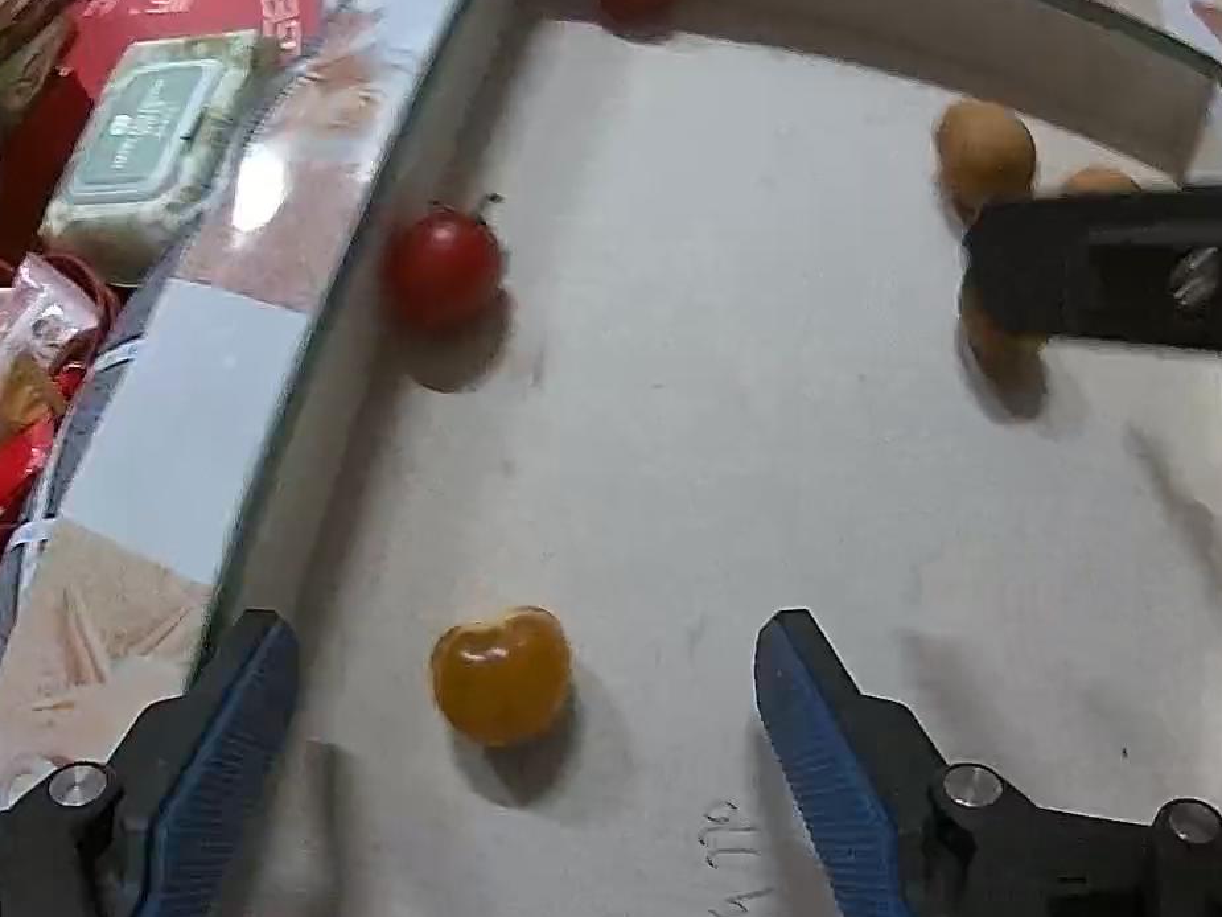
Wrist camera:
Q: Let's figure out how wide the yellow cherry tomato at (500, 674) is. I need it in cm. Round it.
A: Just about 2 centimeters.
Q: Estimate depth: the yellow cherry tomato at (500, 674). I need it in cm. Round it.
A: Estimated at 12 centimeters.
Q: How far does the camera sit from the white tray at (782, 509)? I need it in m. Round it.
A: 0.15 meters or so.
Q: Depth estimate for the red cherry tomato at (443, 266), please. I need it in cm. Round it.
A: About 15 centimeters from the camera.
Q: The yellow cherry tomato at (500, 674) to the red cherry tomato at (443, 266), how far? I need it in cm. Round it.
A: Roughly 8 centimeters in a straight line.
